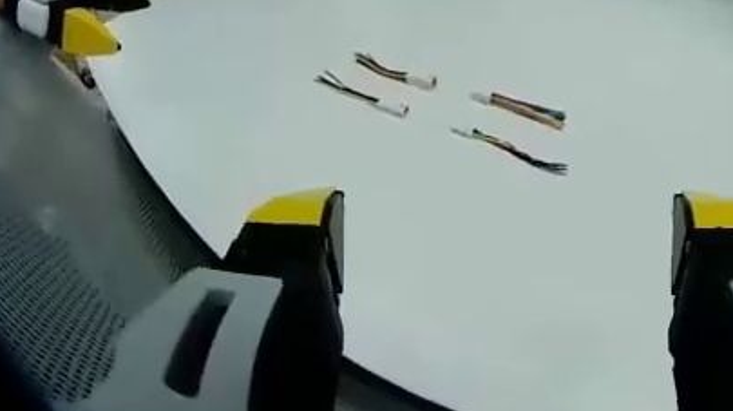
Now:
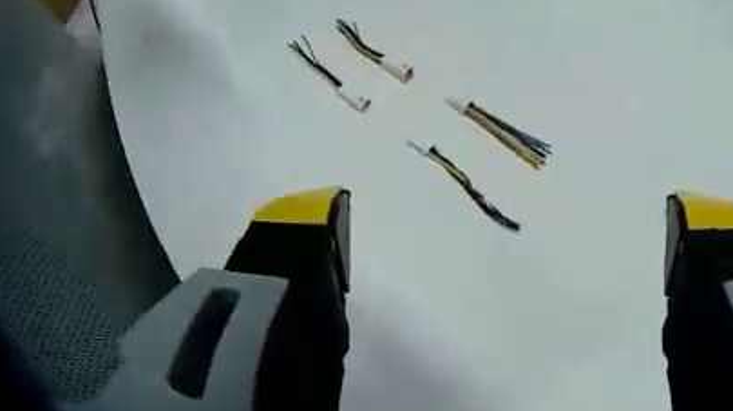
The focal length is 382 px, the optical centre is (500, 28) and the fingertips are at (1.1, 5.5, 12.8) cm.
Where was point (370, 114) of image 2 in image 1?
[410, 117]
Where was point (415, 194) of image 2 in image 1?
[471, 165]
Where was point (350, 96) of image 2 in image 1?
[390, 107]
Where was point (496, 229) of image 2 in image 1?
[547, 175]
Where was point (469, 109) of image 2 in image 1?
[493, 97]
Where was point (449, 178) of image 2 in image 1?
[495, 148]
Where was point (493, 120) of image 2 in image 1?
[516, 102]
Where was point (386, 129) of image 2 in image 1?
[428, 125]
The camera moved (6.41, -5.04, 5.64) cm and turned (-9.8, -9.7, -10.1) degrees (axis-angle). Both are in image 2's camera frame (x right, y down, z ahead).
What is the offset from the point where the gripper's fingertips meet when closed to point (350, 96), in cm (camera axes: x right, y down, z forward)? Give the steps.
Same point in image 1: (390, 107)
Lens distortion: small
Without the rotation = (390, 107) rotated by (9.8, 9.7, 10.1) degrees = (453, 25)
Disparity in x = 453 - 350 = 103 px
Pixels from centre = 453 - 500 = -47 px
Depth = (focal length * move right - pixels from centre * move ahead) / disparity = (382 * 6.41 - (-47) * 5.64) / 103 = (2448.62 - (-265.08)) / 103 = 2713.7 / 103 = 26.3 cm
Right of the camera: about -11.1 cm
Down from the camera: about 5.1 cm
Offset = (right, down, depth) - fingertips = (-11.1, 5.1, 26.3) - (1.1, 5.5, 12.8) = (-12.2, -0.4, 13.5) cm
Would the fingertips close on that exact spot? no
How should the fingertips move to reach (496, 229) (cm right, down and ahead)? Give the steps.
Same point in image 1: (547, 175)
Lens distortion: too large to triangulate
Depth by eye: about 20.3 cm
Right of the camera: about -0.2 cm
Down from the camera: about 11.8 cm
Offset = (right, down, depth) - fingertips = (-0.2, 11.8, 20.3) - (1.1, 5.5, 12.8) = (-1.3, 6.3, 7.5) cm
Would the fingertips close on that exact spot? no
